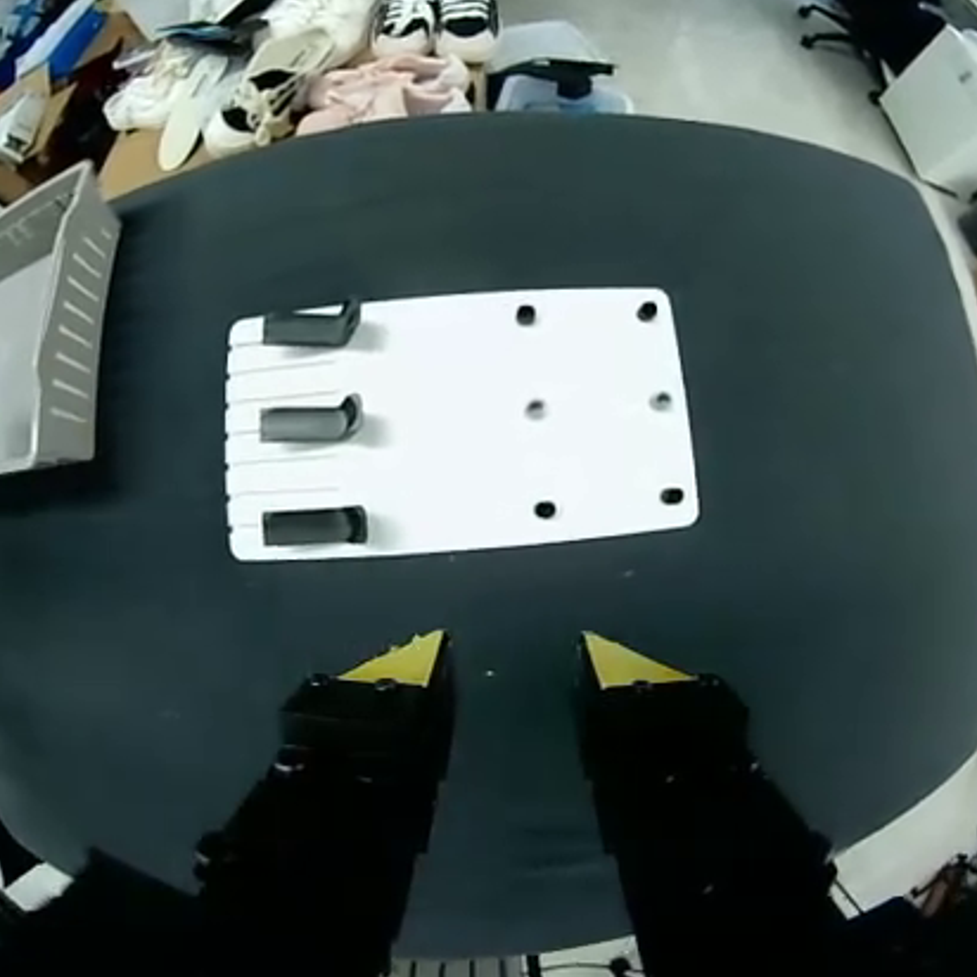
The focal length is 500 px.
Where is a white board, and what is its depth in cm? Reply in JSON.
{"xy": [496, 416], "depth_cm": 30.1}
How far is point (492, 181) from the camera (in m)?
0.330
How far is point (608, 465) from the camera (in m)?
0.302
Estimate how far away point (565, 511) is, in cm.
29.7
